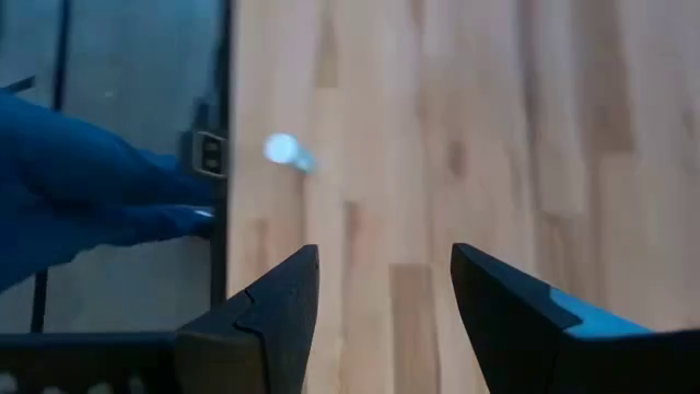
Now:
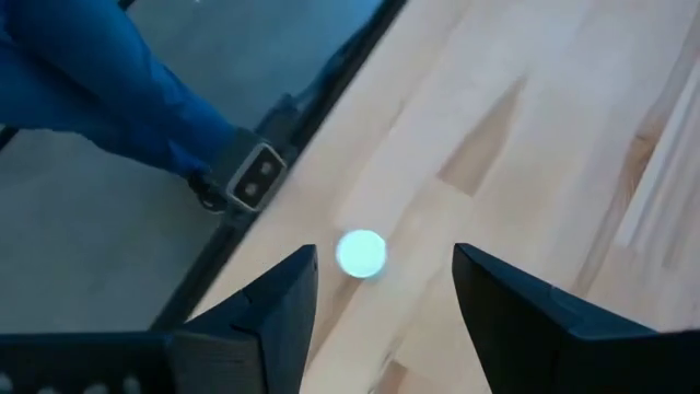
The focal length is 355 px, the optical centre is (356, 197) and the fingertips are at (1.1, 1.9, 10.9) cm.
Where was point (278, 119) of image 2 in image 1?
[201, 115]
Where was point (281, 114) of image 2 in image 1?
[201, 110]
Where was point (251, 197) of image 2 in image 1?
[214, 168]
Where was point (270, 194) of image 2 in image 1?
[225, 162]
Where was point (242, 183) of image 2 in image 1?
[204, 161]
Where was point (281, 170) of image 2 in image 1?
[223, 144]
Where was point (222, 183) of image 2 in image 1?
[191, 166]
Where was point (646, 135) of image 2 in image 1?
out of view
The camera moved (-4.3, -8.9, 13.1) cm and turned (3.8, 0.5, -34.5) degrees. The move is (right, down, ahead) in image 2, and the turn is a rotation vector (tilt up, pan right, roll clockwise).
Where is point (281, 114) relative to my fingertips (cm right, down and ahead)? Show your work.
Match in image 1: (201, 110)
Lens distortion: small
Without the rotation = (201, 110) rotated by (-3.8, -0.5, 34.5) degrees = (269, 61)
Parallax in y = 61 − 114 = -53 px
Pixels from centre = 61 − 197 = -136 px
Depth = (focal length × move down − pixels from centre × move ahead) ÷ parallax = (355 × (-8.9) − (-136) × 13.1) ÷ (-53) = (-3159.5 − (-1781.6)) ÷ (-53) = -1377.9 ÷ (-53) = 26.0 cm
Right of the camera = (x − centre x) × depth ÷ focal length = (281 − 356) × 26.0 ÷ 355 = -5.5 cm
Down from the camera = (y − centre y) × depth ÷ focal length = (114 − 197) × 26.0 ÷ 355 = -6.1 cm
Offset = (right, down, depth) − fingertips = (-5.5, -6.1, 26.0) − (1.1, 1.9, 10.9) = (-6.6, -8.0, 15.1) cm
Is that point where the fingertips would close? no
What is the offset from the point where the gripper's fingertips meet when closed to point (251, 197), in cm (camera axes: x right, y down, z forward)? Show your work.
Match in image 1: (214, 168)
Lens distortion: small
Without the rotation = (214, 168) rotated by (-3.8, -0.5, 34.5) degrees = (246, 115)
Parallax in y = 115 − 197 = -82 px
Pixels from centre = 115 − 197 = -82 px
Depth = (focal length × move down − pixels from centre × move ahead) ÷ parallax = (355 × (-8.9) − (-82) × 13.1) ÷ (-82) = (-3159.5 − (-1074.2)) ÷ (-82) = -2085.3 ÷ (-82) = 25.4 cm
Right of the camera = (x − centre x) × depth ÷ focal length = (251 − 356) × 25.4 ÷ 355 = -7.5 cm
Down from the camera = (y − centre y) × depth ÷ focal length = (197 − 197) × 25.4 ÷ 355 = 0.0 cm
Offset = (right, down, depth) − fingertips = (-7.5, 0.0, 25.4) − (1.1, 1.9, 10.9) = (-8.6, -1.9, 14.5) cm
Is that point where the fingertips would close? no
